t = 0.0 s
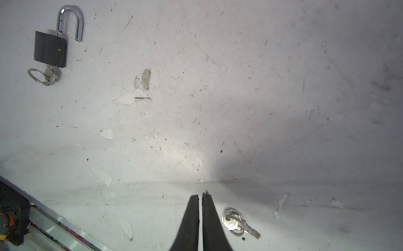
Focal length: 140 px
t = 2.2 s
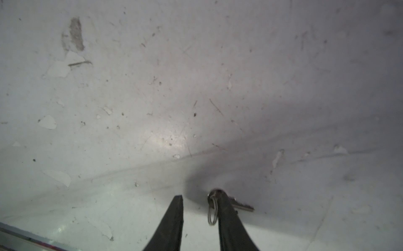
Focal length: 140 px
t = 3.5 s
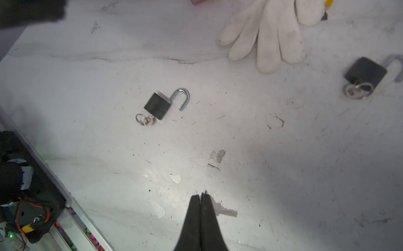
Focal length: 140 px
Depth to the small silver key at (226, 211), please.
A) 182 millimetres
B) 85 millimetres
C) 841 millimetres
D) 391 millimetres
A
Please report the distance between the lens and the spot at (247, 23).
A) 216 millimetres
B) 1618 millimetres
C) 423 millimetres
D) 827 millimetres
A
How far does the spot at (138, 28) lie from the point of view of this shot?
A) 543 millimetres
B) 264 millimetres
B
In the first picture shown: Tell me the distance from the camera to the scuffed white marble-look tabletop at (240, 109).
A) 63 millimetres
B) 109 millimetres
B
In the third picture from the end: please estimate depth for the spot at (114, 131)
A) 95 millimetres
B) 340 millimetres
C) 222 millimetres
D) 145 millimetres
D
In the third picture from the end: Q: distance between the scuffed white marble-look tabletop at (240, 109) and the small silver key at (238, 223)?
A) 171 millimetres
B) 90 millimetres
B
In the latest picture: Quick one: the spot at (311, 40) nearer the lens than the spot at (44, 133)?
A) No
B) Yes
B
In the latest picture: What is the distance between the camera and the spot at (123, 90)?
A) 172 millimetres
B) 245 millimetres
B
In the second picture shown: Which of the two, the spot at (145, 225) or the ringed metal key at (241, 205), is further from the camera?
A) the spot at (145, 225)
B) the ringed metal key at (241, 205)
A
